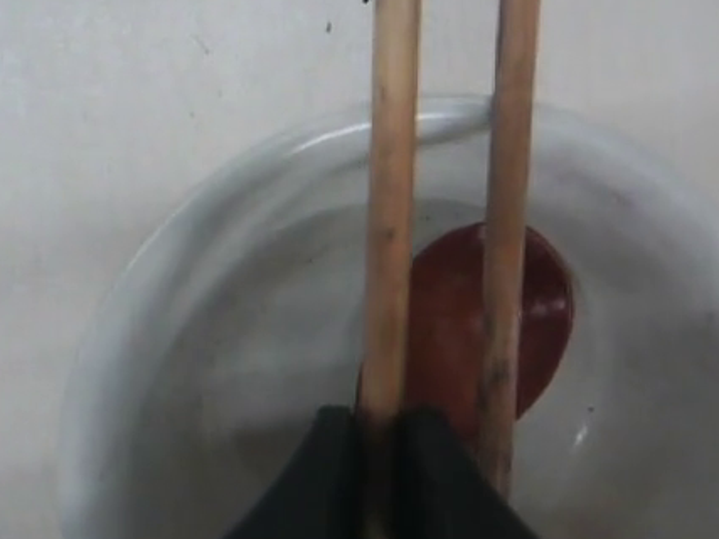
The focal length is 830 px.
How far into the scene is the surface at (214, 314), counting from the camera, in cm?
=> The depth is 17.1 centimeters.
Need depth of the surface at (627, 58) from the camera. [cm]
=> Maybe 18.9 centimeters.
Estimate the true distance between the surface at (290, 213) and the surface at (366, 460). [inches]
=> Roughly 2.6 inches in a straight line.
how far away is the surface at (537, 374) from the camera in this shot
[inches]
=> That's 6.9 inches.
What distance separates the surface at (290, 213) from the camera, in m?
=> It's 0.161 meters away.
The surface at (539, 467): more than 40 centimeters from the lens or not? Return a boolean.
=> False
